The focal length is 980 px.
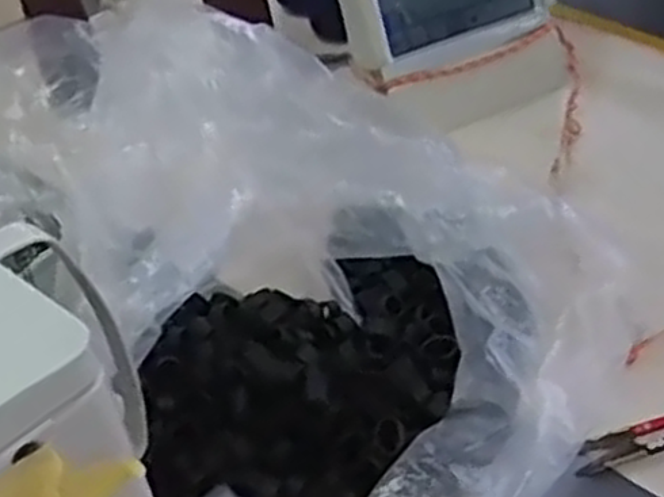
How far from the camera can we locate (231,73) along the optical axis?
55.2 cm

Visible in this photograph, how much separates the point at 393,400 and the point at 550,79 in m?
0.37

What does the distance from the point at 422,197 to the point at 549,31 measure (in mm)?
291

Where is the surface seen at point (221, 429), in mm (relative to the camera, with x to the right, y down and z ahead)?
(-57, 94, 510)

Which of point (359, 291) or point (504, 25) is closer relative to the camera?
point (359, 291)

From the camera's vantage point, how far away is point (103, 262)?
1.566ft

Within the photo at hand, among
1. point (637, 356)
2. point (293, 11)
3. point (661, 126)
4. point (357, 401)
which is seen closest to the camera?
point (357, 401)

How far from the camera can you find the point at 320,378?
508mm

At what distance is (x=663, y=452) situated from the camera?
1.584 feet

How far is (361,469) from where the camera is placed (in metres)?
0.47

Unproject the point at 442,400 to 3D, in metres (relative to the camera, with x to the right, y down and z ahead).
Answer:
(0.056, 0.077, 0.488)

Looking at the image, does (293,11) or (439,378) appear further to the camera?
(293,11)

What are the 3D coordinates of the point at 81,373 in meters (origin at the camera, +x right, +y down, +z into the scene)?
(-0.056, 0.028, 0.227)

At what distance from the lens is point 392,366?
1.674ft

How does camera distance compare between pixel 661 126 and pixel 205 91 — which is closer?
pixel 205 91

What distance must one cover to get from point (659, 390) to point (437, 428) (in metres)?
0.15

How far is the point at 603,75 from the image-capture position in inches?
30.48

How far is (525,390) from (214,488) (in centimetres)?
16.7

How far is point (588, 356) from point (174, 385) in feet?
0.74

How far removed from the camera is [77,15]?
0.80 metres

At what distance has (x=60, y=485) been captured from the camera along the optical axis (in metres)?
0.23

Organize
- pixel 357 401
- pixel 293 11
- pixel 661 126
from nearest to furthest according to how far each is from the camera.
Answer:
pixel 357 401
pixel 661 126
pixel 293 11

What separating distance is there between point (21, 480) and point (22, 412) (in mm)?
16
